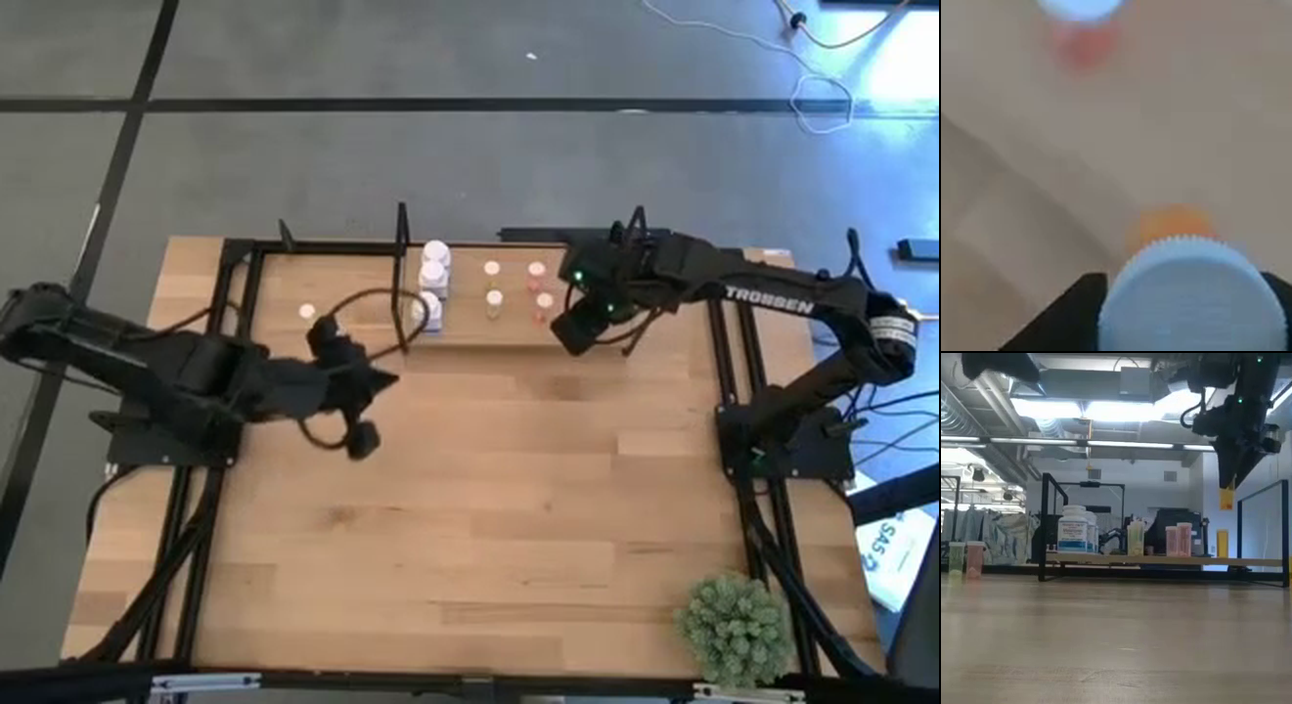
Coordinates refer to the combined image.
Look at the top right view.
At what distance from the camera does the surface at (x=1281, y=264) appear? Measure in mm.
About 210 mm from the camera.
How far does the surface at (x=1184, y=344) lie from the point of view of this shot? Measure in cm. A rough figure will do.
The surface at (x=1184, y=344) sits about 8 cm away.
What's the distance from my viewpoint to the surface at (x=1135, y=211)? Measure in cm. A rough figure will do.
It's about 21 cm away.
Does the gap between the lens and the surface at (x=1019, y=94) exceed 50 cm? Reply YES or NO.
NO
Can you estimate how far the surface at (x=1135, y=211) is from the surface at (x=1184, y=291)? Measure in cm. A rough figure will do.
About 13 cm, straight-line.
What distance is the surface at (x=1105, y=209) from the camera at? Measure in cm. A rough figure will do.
Roughly 21 cm.
